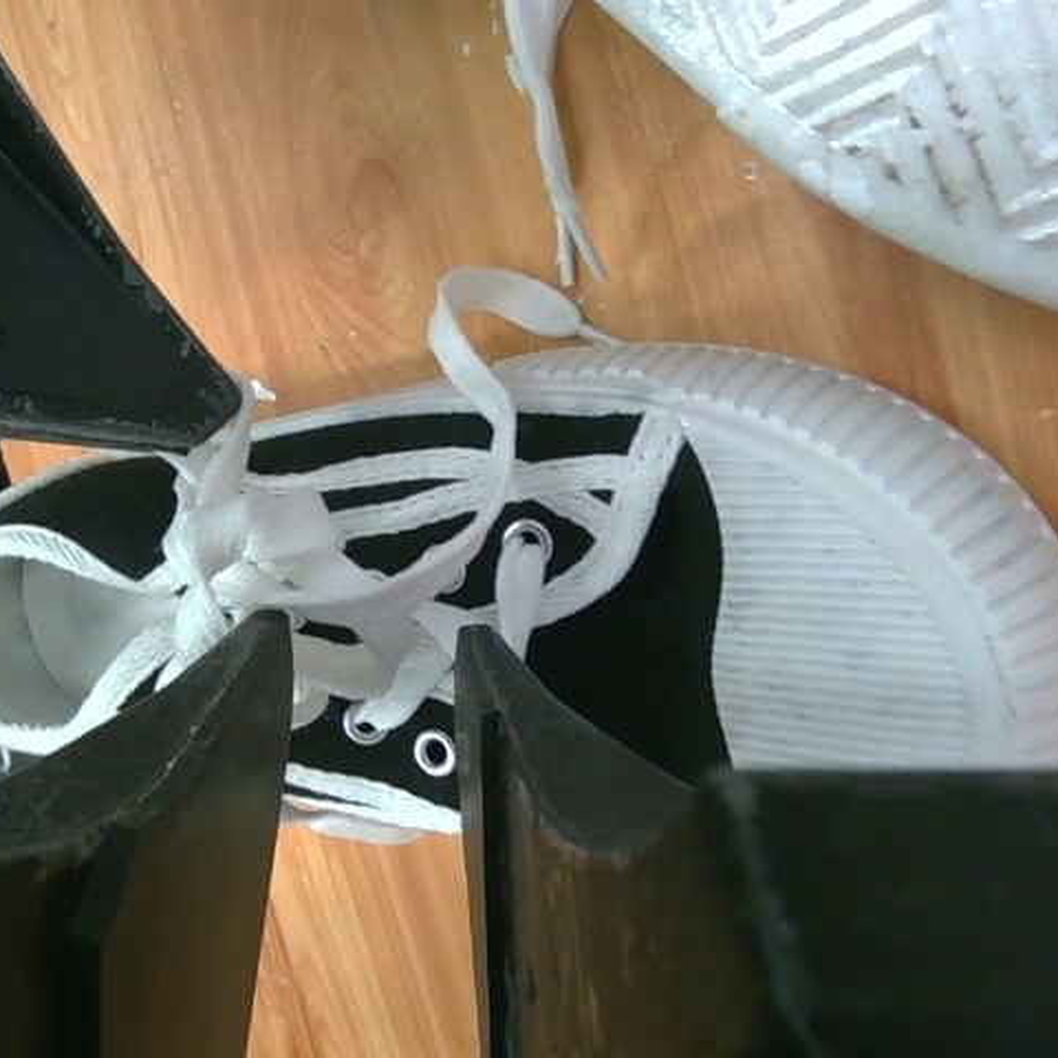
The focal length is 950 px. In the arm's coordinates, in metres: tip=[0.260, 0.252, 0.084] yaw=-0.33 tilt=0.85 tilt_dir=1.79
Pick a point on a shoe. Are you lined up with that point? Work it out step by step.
Shoe: pixel (763, 567)
Where the gripper would land if lowered vertically: (397, 624)
Gap right in the picture ~ 0.052 m
Gap up in the picture ~ 0.011 m
Picture right, in the arm's axes = (cos(yaw), sin(yaw)) = (cos(-0.33), sin(-0.33)) = (0.946, -0.324)
Picture up, in the arm's axes = (-sin(yaw), cos(yaw)) = (0.324, 0.946)
Move = gap right * picture right + gap up * picture up = 0.052 * (0.946, -0.324) + 0.011 * (0.324, 0.946) = (0.053, -0.006) m
New position = tip + move = (0.260, 0.252) + (0.053, -0.006) = (0.313, 0.246) m
Distance to move = sqrt(0.053**2 + (-0.006)**2) = 0.053 m
Lined up (within 0.02 m)? 0.053 >= 0.02, so no
